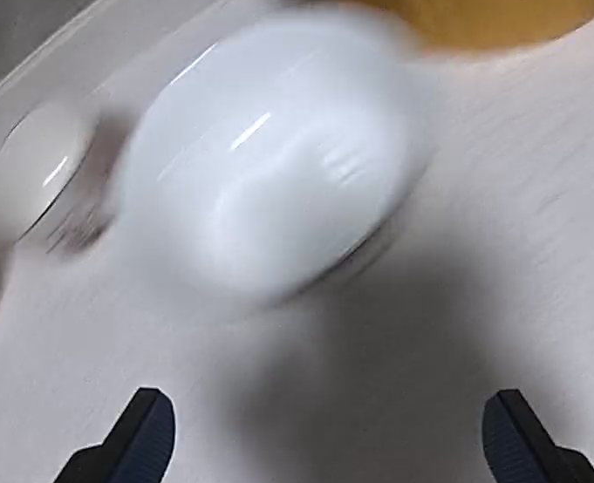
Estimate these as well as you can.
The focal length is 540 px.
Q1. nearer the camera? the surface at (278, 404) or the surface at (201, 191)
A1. the surface at (278, 404)

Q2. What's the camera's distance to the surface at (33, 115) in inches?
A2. around 13.4 inches

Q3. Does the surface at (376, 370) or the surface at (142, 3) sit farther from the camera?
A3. the surface at (142, 3)

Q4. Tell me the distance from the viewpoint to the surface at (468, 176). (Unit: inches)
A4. around 10.2 inches

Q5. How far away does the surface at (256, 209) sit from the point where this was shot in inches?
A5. around 11.9 inches

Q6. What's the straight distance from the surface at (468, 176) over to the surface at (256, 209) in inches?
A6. around 4.6 inches

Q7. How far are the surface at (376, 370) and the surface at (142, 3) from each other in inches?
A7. around 13.0 inches

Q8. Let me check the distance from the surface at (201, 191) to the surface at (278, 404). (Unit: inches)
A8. around 5.2 inches

